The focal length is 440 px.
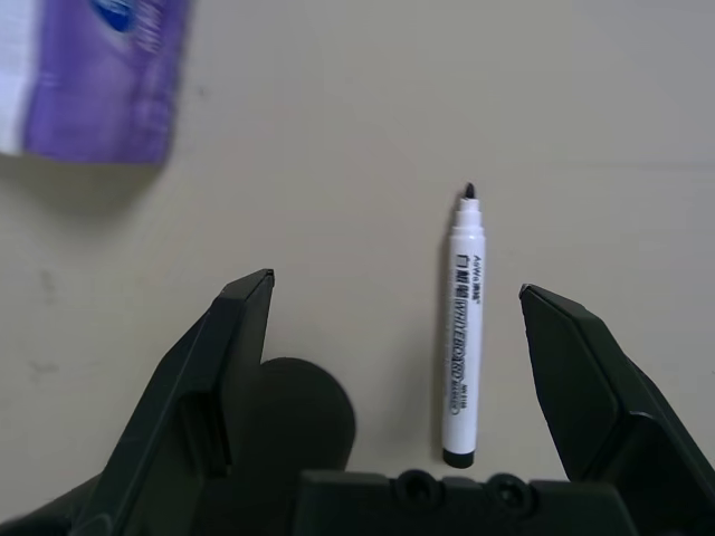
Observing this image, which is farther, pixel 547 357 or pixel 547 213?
pixel 547 213

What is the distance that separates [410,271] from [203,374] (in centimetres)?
12.6

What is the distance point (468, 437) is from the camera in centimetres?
18.8

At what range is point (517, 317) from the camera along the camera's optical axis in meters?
0.187

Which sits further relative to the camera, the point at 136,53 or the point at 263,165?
the point at 263,165

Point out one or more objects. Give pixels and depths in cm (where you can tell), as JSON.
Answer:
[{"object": "cup", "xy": [301, 409]}, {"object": "marker", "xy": [464, 334], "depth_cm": 18.1}]

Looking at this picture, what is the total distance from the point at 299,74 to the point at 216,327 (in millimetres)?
135

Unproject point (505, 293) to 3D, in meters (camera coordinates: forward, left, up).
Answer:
(0.186, -0.063, -0.009)

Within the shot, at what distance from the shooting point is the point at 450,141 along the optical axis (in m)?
0.179

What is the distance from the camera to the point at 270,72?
0.189m

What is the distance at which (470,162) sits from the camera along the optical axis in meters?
0.179

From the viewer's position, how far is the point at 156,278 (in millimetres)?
220

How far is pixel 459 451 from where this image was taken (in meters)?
0.190

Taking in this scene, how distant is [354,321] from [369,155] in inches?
2.91

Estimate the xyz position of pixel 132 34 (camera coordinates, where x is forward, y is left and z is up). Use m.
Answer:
(0.157, 0.081, 0.086)

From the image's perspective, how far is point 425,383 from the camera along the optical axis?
7.88 inches

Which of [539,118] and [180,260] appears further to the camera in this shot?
[180,260]

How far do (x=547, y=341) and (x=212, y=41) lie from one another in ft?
0.600
